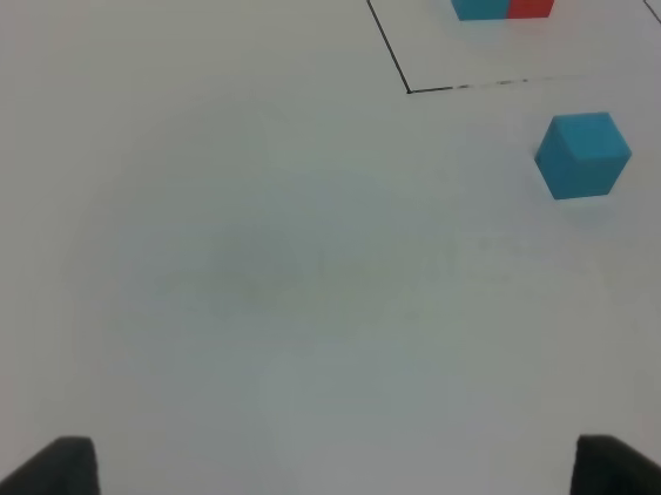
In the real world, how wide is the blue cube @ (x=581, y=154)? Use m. That'd be about 0.059 m.
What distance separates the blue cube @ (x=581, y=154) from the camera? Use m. It's 0.444 m away.
